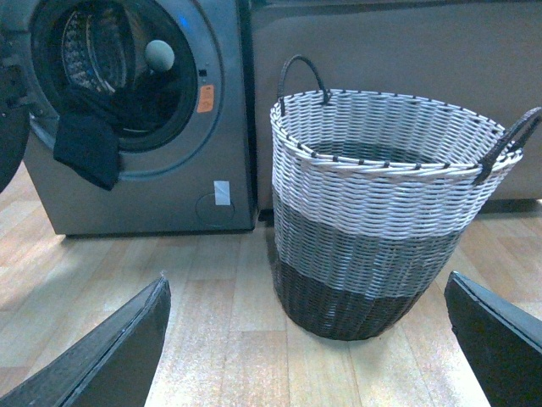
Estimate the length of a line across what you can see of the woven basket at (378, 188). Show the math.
Real size ≈ 54.4 cm
Opposite edges: (357, 338), (410, 96)
Size in the image = √((410 − 357)² + (338 − 96)²) = 248 px
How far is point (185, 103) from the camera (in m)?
0.814
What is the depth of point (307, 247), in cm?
61.6
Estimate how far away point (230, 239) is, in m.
1.026
